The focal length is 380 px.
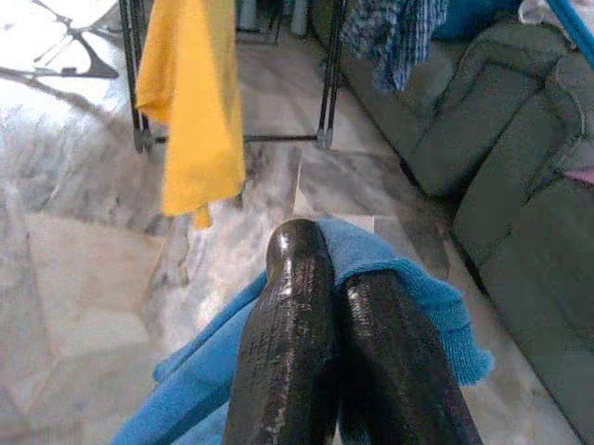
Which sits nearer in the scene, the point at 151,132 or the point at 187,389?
the point at 187,389

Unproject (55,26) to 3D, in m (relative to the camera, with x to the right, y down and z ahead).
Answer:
(-0.868, -0.692, 1.326)

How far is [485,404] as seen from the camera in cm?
84.1

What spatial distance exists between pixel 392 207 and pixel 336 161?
0.761ft

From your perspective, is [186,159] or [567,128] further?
[567,128]

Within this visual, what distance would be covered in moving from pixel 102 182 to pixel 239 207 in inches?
13.91

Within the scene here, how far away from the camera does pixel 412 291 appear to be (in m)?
0.074

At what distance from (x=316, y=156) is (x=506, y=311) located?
0.690 meters

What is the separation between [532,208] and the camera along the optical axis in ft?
2.587

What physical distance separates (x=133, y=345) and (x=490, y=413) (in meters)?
0.780

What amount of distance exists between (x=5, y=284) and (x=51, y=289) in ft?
0.286

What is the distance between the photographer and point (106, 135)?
1.060 metres

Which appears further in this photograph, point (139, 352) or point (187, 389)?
point (139, 352)

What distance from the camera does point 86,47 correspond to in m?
1.230

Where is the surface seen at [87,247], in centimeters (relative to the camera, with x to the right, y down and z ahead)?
(-47.9, 6.0, 84.3)

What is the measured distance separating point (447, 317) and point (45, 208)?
1.019 meters

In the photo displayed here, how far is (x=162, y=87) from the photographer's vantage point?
0.570m

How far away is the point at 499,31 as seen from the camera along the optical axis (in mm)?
866

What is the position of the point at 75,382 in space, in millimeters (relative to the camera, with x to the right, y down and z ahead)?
(-408, 292, 678)

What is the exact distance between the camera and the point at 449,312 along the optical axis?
77 mm

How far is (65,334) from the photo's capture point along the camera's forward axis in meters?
0.724

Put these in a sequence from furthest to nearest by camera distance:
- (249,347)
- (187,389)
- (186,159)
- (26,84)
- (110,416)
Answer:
1. (26,84)
2. (110,416)
3. (186,159)
4. (187,389)
5. (249,347)

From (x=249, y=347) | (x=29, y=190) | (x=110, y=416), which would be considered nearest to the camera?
(x=249, y=347)
